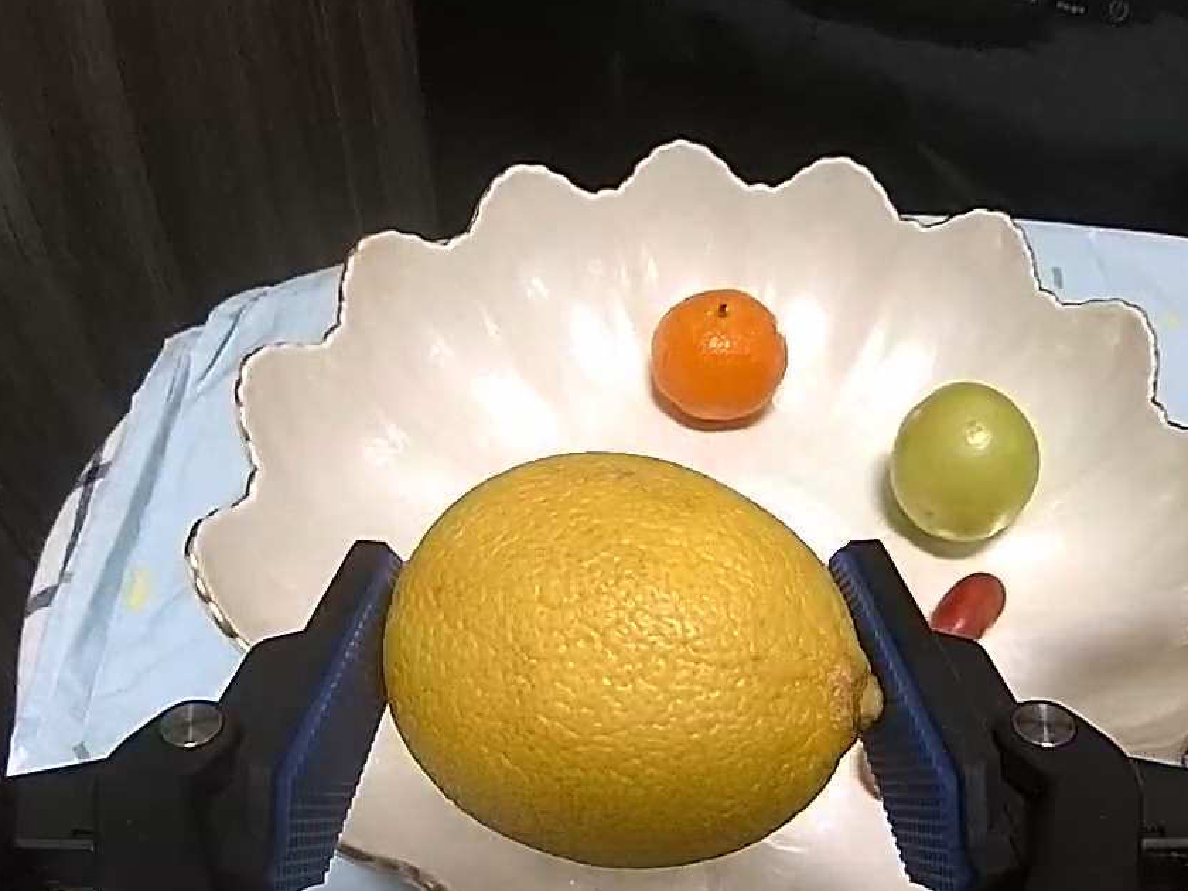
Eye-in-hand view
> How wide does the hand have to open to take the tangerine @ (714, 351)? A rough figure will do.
It's about 2in across.
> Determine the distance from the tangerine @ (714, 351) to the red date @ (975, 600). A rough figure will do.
Close to 5in.
